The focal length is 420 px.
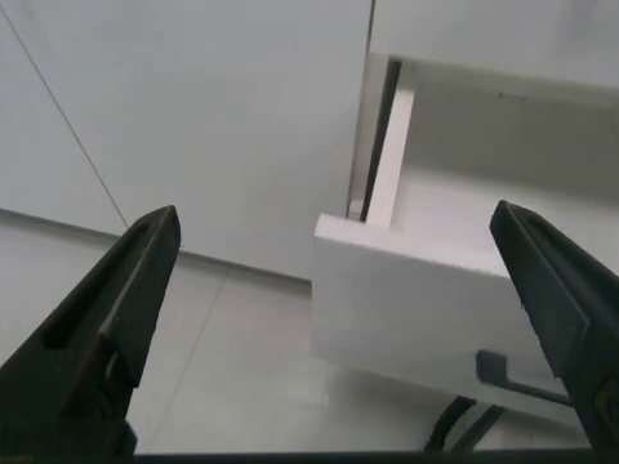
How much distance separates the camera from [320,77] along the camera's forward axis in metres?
0.376

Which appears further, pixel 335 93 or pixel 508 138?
pixel 508 138

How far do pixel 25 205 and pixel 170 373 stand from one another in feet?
1.225

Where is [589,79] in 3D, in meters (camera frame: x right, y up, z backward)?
(0.212, 0.116, -0.318)

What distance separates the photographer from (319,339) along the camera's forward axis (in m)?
0.363

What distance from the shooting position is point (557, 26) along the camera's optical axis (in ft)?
0.973

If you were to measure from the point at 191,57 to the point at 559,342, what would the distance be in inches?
15.35

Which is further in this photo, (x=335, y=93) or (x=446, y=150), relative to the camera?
(x=446, y=150)

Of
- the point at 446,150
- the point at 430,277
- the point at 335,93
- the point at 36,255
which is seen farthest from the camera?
the point at 36,255

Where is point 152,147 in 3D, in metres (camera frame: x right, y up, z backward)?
(-0.188, 0.101, -0.504)

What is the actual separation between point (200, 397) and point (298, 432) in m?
0.163

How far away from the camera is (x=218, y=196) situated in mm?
547

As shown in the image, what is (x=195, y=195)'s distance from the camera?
1.830ft

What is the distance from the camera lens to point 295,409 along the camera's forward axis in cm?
64.4

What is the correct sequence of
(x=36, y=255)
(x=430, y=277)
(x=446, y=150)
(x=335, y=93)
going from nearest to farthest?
(x=430, y=277)
(x=335, y=93)
(x=446, y=150)
(x=36, y=255)

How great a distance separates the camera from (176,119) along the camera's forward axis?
1.505 feet

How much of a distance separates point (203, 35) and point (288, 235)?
27.6cm

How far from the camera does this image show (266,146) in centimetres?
45.7

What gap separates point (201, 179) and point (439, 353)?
34.9cm

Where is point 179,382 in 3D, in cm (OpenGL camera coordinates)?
(-20.8, -24.1, -66.8)

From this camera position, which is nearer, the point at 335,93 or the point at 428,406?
the point at 335,93

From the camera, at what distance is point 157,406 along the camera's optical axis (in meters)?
0.648

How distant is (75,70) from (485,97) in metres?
0.520
